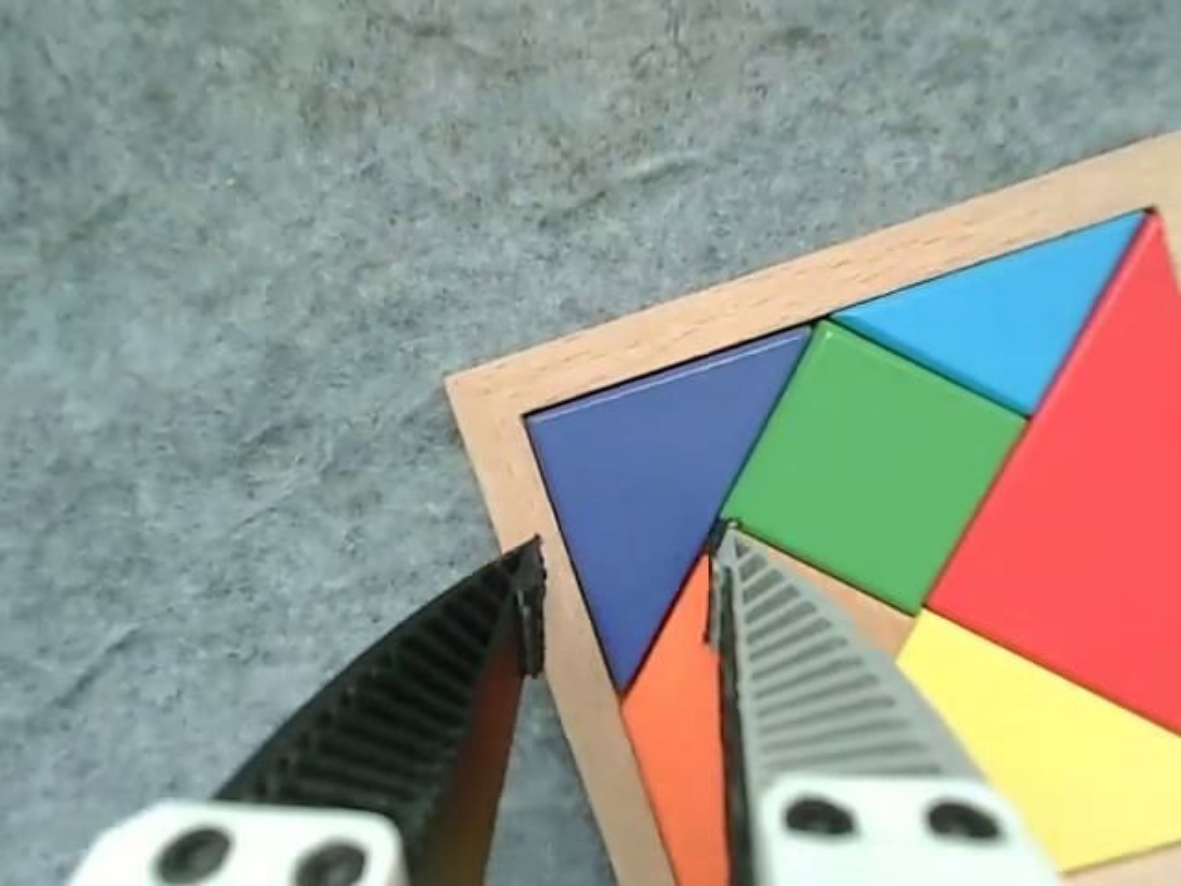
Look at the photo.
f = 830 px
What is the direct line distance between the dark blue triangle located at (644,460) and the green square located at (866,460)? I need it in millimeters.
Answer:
Estimated: 34 mm.
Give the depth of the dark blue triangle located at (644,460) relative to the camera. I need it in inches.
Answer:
5 in or so.
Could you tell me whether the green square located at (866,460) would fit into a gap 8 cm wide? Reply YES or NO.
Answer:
YES
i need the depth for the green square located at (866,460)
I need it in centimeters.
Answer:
It's about 13 cm away.
